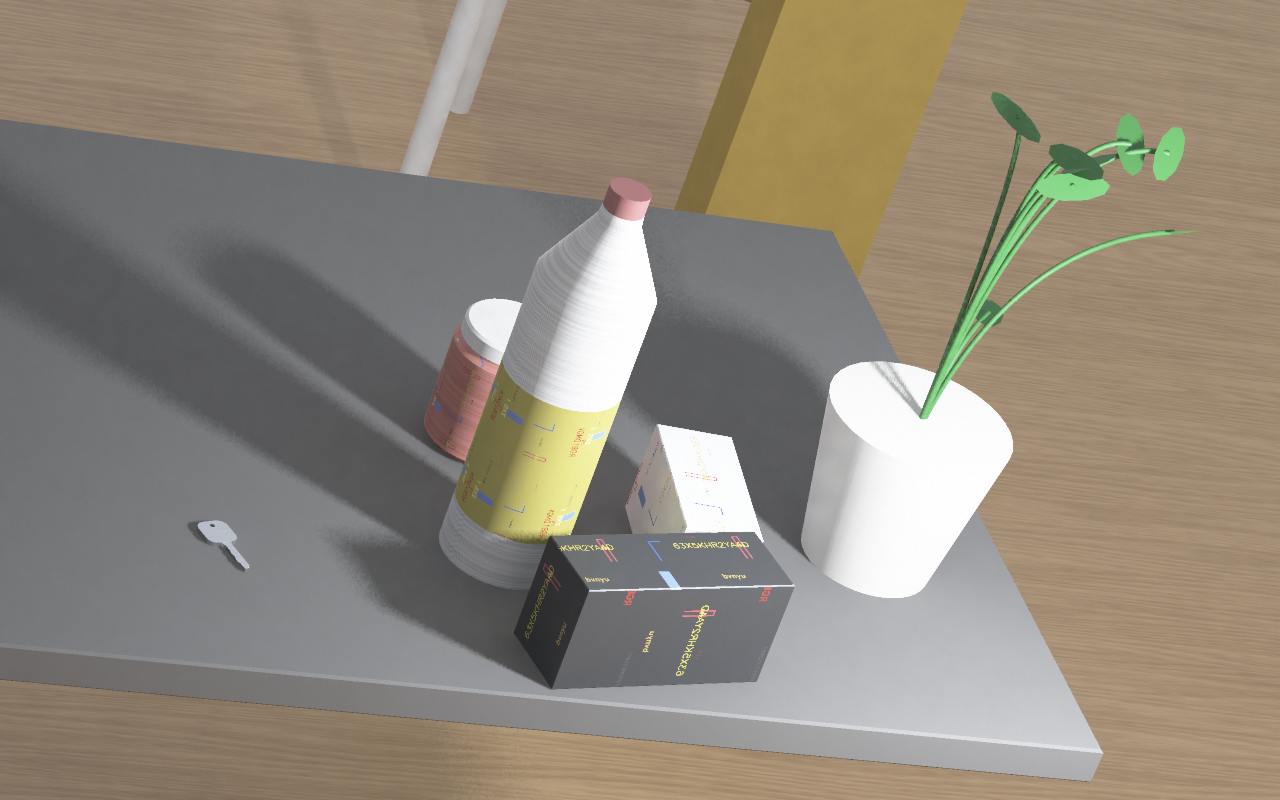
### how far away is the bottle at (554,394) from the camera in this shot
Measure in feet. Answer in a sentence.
Its depth is about 12.5 ft.

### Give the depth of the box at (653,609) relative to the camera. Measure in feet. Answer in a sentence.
The camera is 12.4 ft from the box at (653,609).

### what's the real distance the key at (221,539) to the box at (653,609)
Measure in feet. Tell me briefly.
Around 1.0 ft, point to point.

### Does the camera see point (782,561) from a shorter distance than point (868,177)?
Yes

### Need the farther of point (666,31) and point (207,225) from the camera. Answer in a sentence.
The farther one is point (666,31).

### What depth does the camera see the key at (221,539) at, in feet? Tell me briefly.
Roughly 12.5 ft.

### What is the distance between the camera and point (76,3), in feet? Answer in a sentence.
It's about 19.5 ft away.

